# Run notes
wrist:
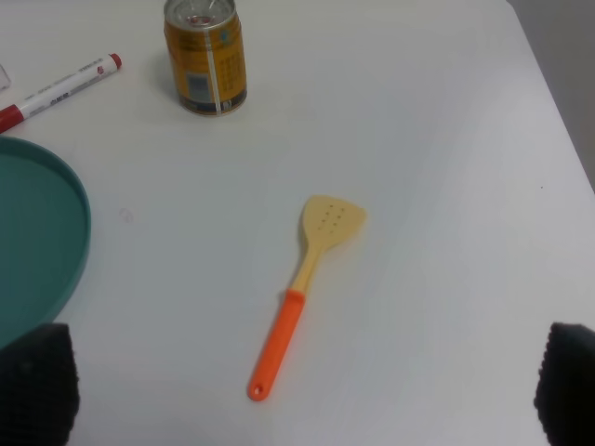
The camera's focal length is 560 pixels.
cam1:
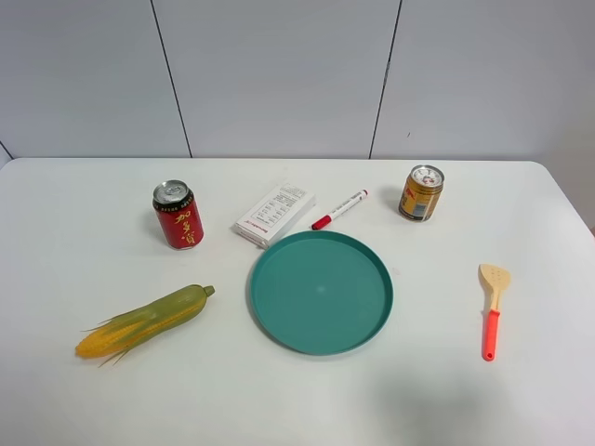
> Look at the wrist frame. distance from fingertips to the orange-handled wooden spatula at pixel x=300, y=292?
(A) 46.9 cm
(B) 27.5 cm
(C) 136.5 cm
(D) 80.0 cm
(B)
